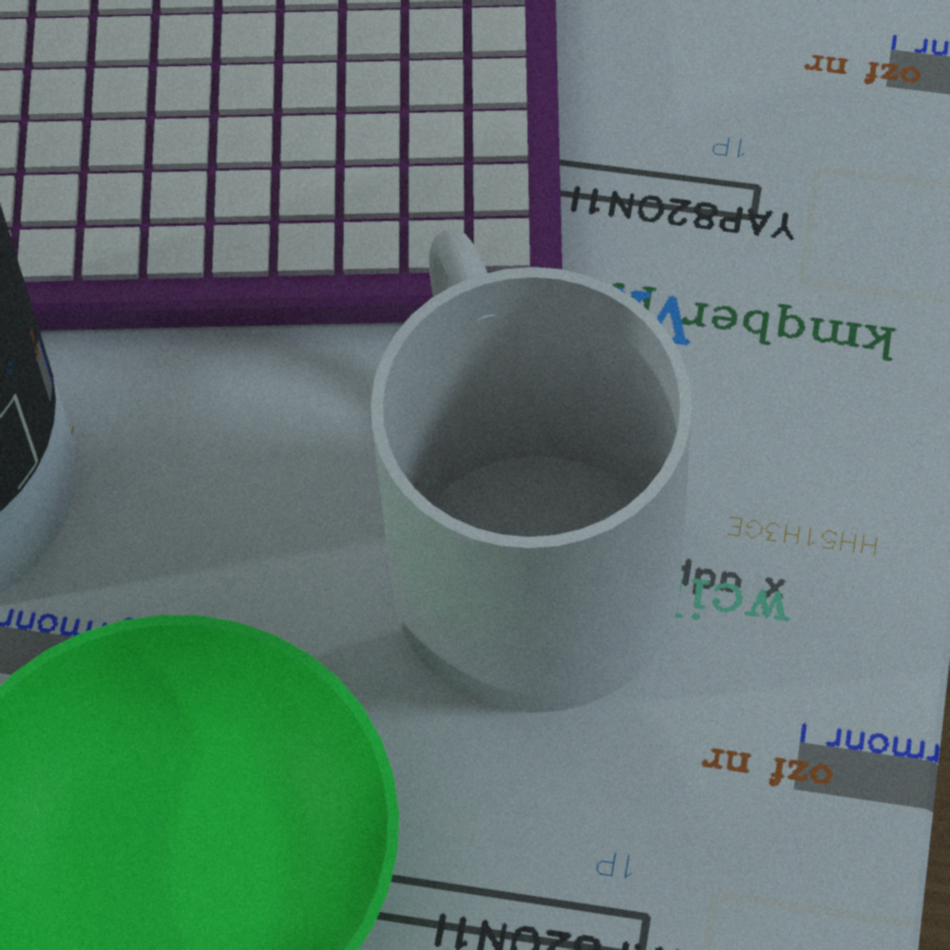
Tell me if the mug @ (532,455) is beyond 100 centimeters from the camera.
No
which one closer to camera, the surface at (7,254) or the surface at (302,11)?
The surface at (7,254)
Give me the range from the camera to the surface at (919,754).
Approximately 82.8 centimeters
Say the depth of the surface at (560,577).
Approximately 76.4 centimeters
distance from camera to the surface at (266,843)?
Approximately 81.7 centimeters
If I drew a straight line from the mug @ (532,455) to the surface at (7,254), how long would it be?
Approximately 17.4 centimeters
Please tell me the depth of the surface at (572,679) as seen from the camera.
Approximately 82.1 centimeters
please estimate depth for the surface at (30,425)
Approximately 81.7 centimeters
